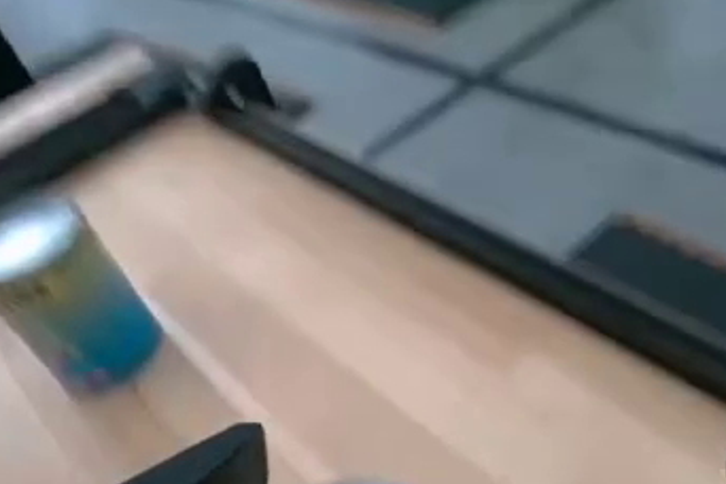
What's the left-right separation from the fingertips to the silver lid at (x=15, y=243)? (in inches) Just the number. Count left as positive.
+9.3
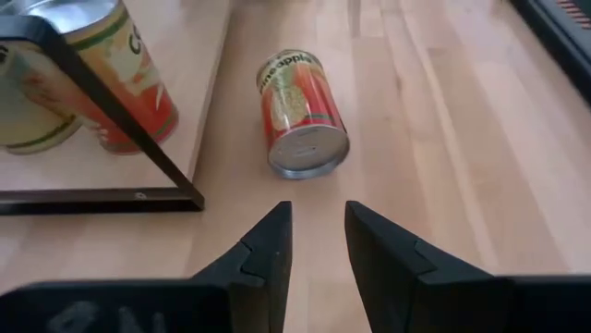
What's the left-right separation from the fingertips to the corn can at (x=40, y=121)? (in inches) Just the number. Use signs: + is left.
+8.1
